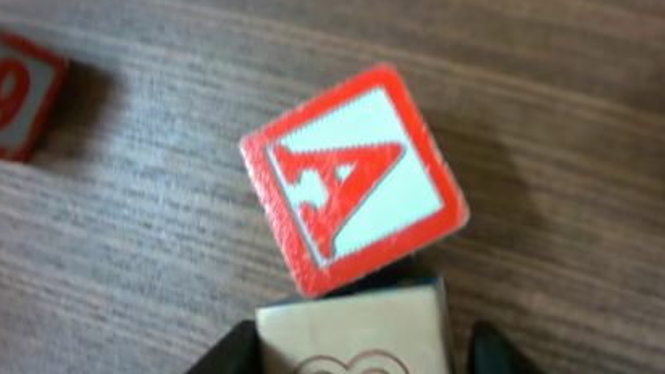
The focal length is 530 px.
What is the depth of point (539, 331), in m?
0.104
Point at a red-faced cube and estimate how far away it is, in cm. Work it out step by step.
Pixel: (359, 192)
Opposite edges: (270, 221), (433, 139)
Size in pixels = √((433 - 270)² + (221 - 139)²) = 182 px
Real size ≈ 2.9 cm
Distance from the camera = focal length × real size / size in pixels = 530 × 2.9 / 182 = 8.4 cm
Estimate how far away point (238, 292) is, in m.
0.115
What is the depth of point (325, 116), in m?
0.086
